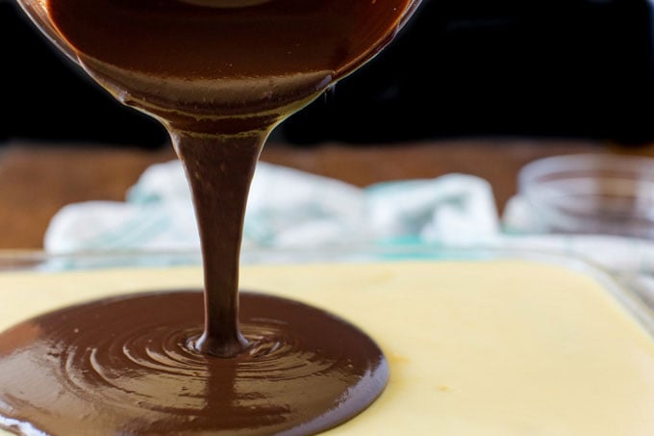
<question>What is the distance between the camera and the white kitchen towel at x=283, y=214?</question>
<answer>1.007 metres.</answer>
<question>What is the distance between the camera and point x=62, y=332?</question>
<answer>0.707 metres.</answer>
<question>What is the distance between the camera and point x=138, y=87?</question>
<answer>0.664 metres.</answer>
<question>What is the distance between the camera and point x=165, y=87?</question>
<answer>0.662 metres.</answer>
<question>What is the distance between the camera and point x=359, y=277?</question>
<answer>0.816 metres.</answer>
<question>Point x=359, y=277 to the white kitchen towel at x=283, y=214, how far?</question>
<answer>0.200 metres.</answer>
